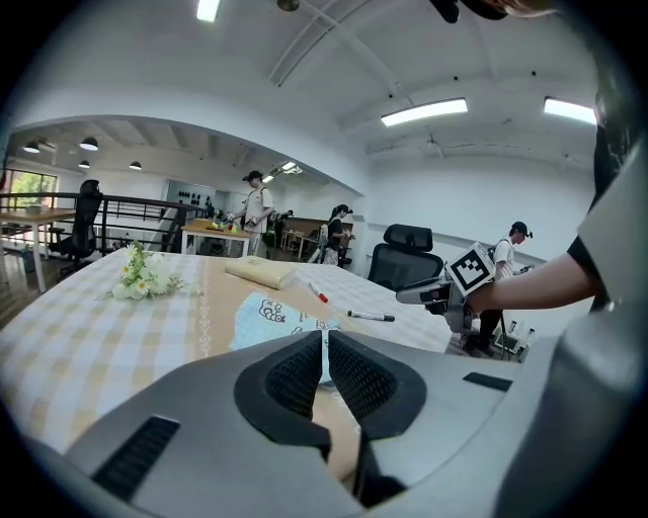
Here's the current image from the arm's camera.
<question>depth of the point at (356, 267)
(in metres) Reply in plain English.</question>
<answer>It's 3.9 metres away.</answer>
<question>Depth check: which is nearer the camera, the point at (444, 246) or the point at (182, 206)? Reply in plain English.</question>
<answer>The point at (182, 206), it seems.</answer>
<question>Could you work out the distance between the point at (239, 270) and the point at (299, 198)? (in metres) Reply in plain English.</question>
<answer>Straight line: 5.6 metres.</answer>
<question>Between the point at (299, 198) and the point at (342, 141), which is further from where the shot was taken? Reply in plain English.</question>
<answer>The more distant is the point at (299, 198).</answer>
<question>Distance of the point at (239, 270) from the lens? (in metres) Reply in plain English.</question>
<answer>It's roughly 0.5 metres from the lens.</answer>
